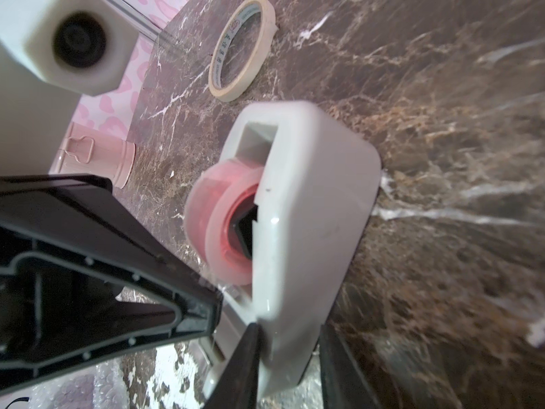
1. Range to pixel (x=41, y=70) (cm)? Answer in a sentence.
Pixel (x=41, y=70) lies at roughly 8.1 cm from the camera.
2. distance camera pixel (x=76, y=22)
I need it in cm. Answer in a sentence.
Pixel (x=76, y=22) sits 8.3 cm from the camera.
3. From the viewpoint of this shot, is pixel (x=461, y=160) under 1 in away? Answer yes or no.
no
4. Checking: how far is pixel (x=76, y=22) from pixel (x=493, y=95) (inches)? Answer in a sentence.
The real-world distance between pixel (x=76, y=22) and pixel (x=493, y=95) is approximately 5.8 in.
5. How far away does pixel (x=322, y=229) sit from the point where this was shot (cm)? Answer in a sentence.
Along the camera's viewing axis, pixel (x=322, y=229) is 8.6 cm out.
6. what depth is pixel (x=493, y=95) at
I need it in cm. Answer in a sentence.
The estimated depth of pixel (x=493, y=95) from the camera is 7.6 cm.
